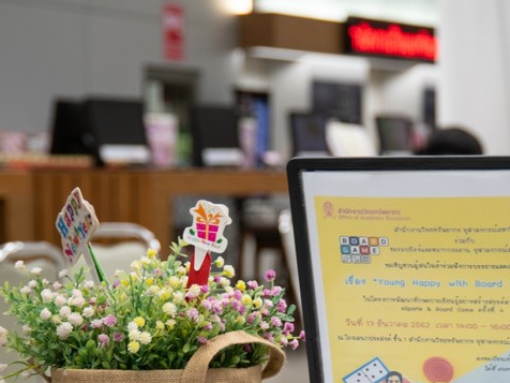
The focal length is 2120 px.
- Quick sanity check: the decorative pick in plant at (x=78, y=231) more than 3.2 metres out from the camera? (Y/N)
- N.
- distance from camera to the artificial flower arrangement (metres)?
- ~1.81 metres.
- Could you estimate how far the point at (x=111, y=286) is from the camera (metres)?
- ~1.87 metres.
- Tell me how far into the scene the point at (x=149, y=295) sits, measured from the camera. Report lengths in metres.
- ~1.83 metres.
